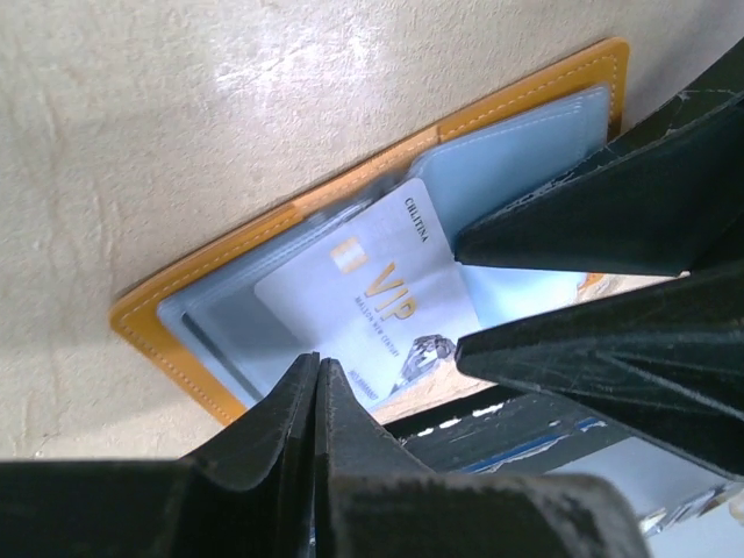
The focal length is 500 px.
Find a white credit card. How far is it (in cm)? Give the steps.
Position in the image: (367, 293)
Edge pixels: (312, 346), (450, 253)
Size in the image = sqrt((450 - 312)^2 + (346 - 253)^2) = 166 px
Real size ≈ 5.3 cm
Depth = focal length * real size / size in the image = 500 * 5.3 / 166 = 16.0 cm
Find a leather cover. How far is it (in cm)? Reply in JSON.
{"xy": [589, 69], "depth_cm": 13.9}
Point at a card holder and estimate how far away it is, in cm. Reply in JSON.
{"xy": [162, 322], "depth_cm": 13.7}
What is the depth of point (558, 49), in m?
0.13
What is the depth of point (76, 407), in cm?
15.3
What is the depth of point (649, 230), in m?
0.15
